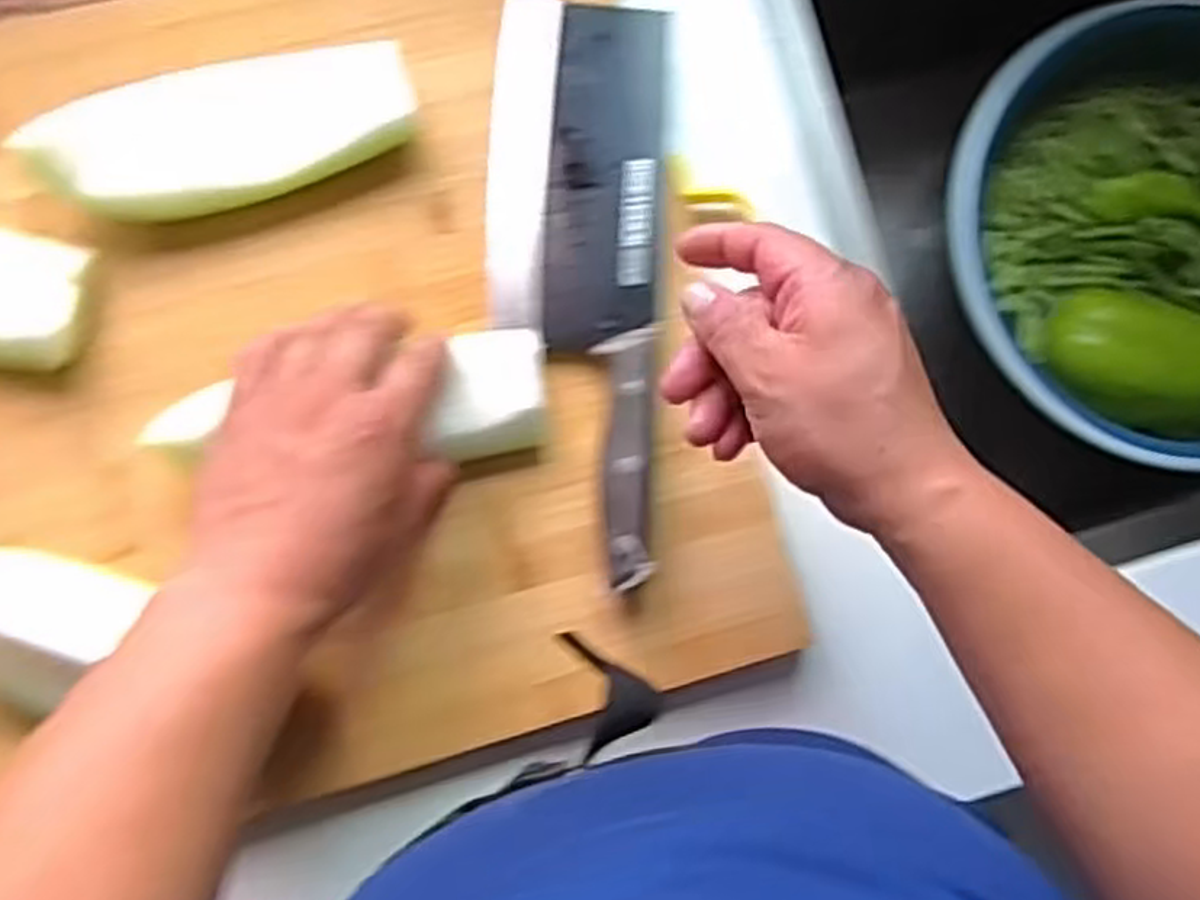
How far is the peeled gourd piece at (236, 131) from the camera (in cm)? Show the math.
Opposite edges: (35, 175), (414, 92)
True size ≈ 18.3 cm
Size in pixels = sqrt((414 - 35)^2 + (175 - 92)^2) = 388 px
Focal length ≈ 1080 px
Depth = focal length * true size / size in pixels = 1080 * 18.3 / 388 = 50.9 cm
